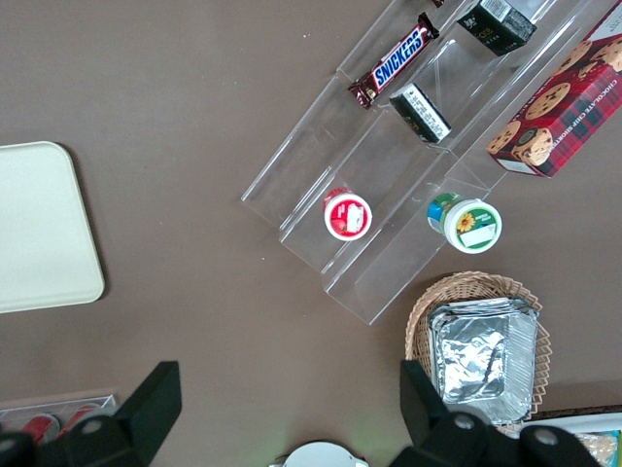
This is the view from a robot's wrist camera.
### The spot at pixel column 489, row 231 — depth?
approximately 14.9 inches

### The spot at pixel column 442, row 434 — depth?
approximately 3.8 inches

### The spot at pixel column 275, row 447 — depth?
approximately 27.4 inches

### The spot at pixel column 258, row 140 — depth?
approximately 22.2 inches

